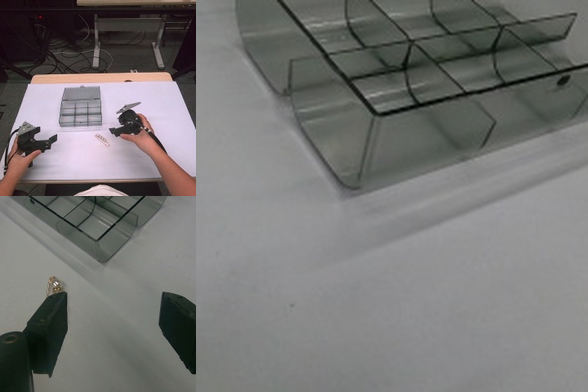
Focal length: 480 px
Query: farther from camera: point <479, 391> or point <260, 18>?
Result: Point <260, 18>
Query: Let me know the depth of point <232, 55>. [centimetres]
Result: Approx. 23.1 cm
Query: Checking: how far is point <503, 0> from my camera right now, in centimetres?
Result: Approx. 32.3 cm
Query: Quick one: depth of point <280, 149>, in centimetres?
Result: Approx. 19.6 cm
Query: Judging from the image, how far is point <232, 55> from point <280, 149>, in centimetres?
Result: Approx. 6.8 cm
Query: Next, the distance between point <260, 18> and point <503, 0>. [centimetres]
Result: Approx. 18.3 cm
Query: How far does the camera sit from point <210, 305>, in centimetres?
Result: Approx. 14.5 cm
